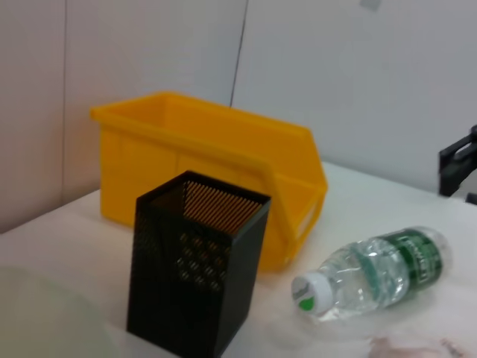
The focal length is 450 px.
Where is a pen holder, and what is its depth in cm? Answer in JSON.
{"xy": [197, 277], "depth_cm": 29.1}
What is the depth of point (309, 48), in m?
0.743
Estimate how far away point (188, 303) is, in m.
0.300
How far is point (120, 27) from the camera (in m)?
0.502
